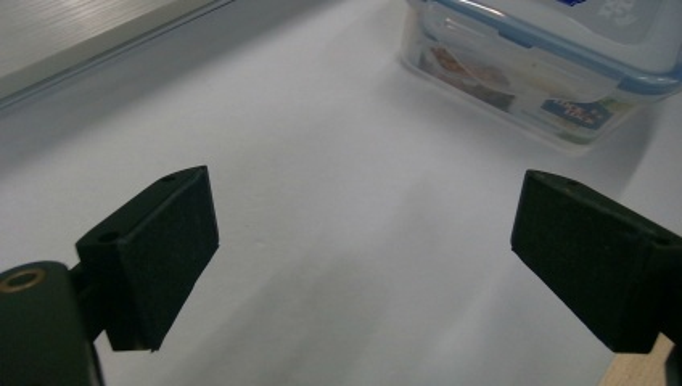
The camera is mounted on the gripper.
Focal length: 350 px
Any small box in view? Yes.
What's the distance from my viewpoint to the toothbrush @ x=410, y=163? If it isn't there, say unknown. unknown
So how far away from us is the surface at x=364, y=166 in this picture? About 16.4 cm.
